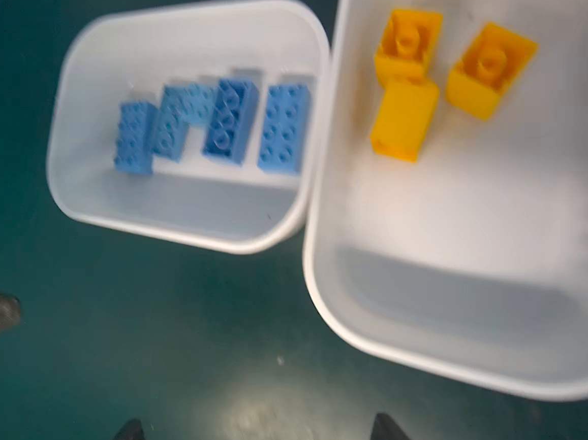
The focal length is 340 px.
> If the picture were rotated 90 degrees clockwise, would the blue lego at column 236, row 102 appear below or above the yellow brick at column 408, row 102?
A. below B. above
B. above
> If you numbered the blue brick at column 137, row 113 and the yellow brick at column 408, row 102 from left to right, which would get number 1: the yellow brick at column 408, row 102 or the blue brick at column 137, row 113?
A. the blue brick B. the yellow brick
A. the blue brick
> If the picture were gradually cropped from its left side, which of the blue brick at column 137, row 113 or the blue lego at column 236, row 102 would survive longer?
A. the blue lego B. the blue brick
A. the blue lego
> To stretch a string straight from the camera to one object, which needs the shorter string, the blue brick at column 137, row 113 or the yellow brick at column 408, row 102?
A. the blue brick B. the yellow brick
B. the yellow brick
